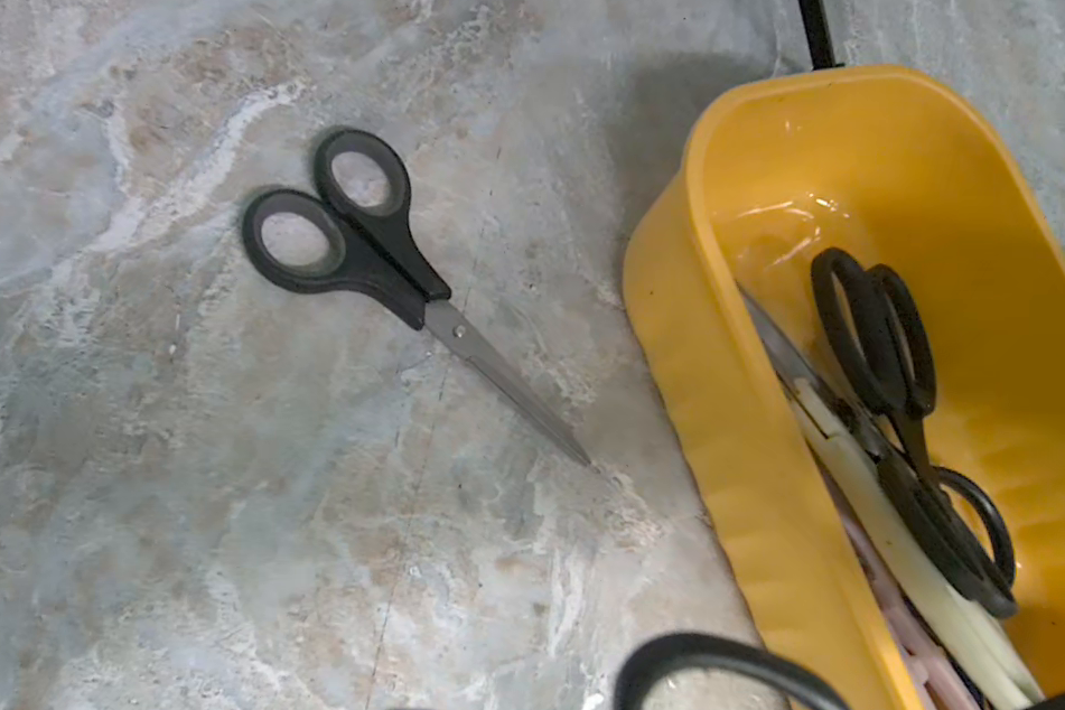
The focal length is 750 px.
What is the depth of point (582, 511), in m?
0.26
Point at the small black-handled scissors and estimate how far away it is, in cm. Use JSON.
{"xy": [868, 310], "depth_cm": 30.3}
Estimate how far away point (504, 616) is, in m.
0.24
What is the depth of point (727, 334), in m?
0.23
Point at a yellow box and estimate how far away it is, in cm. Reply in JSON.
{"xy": [861, 161], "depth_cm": 31.3}
